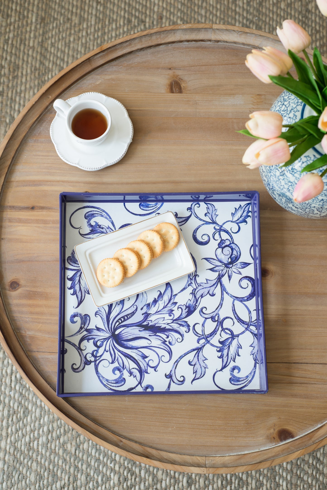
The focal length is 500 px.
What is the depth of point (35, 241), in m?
0.886
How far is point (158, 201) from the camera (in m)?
0.893
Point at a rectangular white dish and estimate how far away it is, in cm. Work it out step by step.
Location: (141, 278)
Edges: (82, 271), (188, 251)
Size in pixels = √((188 - 82)² + (271 - 251)²) = 108 px
True size ≈ 18.7 cm
Depth = focal length × true size / size in pixels = 500 × 18.7 / 108 = 86.6 cm
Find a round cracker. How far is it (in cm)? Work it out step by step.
Location: (128, 260)
Edges: (121, 248), (136, 272)
Size in pixels = √((136 - 121)² + (272 - 248)²) = 28 px
True size ≈ 4.7 cm
Depth = focal length × true size / size in pixels = 500 × 4.7 / 28 = 83.9 cm
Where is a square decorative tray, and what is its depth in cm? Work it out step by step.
Location: (167, 313)
Edges: (58, 371), (259, 241)
Size in pixels = √((259 - 58)² + (371 - 241)²) = 239 px
True size ≈ 41.3 cm
Depth = focal length × true size / size in pixels = 500 × 41.3 / 239 = 86.4 cm
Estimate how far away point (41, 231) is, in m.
0.890
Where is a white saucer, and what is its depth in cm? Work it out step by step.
Location: (102, 150)
Edges: (58, 153), (131, 121)
Size in pixels = √((131 - 58)² + (153 - 121)²) = 80 px
True size ≈ 14.1 cm
Depth = focal length × true size / size in pixels = 500 × 14.1 / 80 = 88.1 cm
